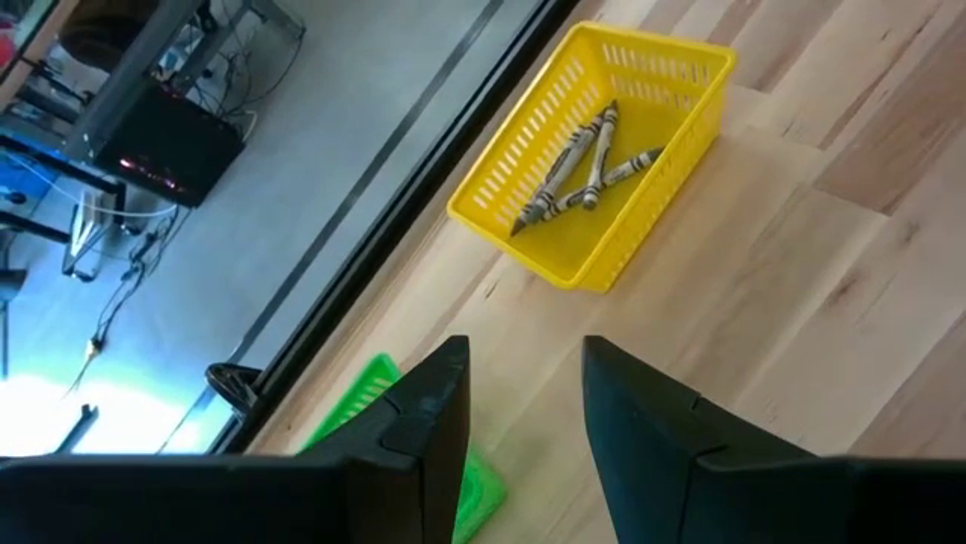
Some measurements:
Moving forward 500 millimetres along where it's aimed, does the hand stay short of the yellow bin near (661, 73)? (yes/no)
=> no
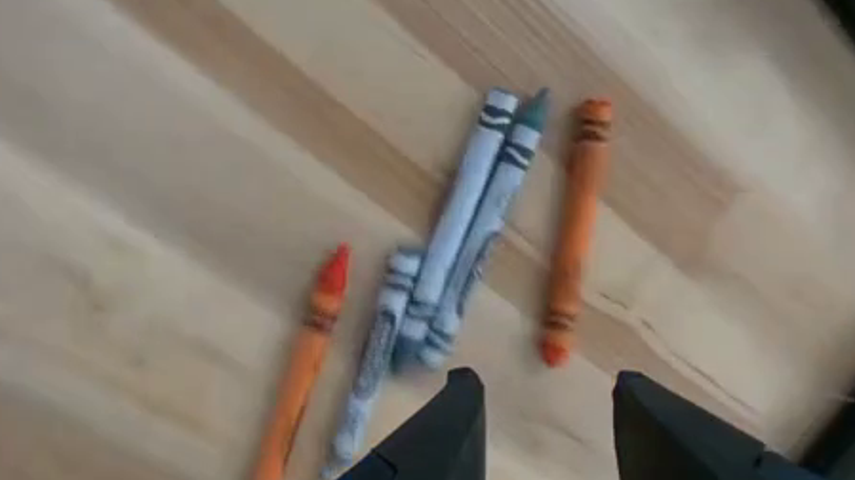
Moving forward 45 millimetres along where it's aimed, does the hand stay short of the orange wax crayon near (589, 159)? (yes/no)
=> yes
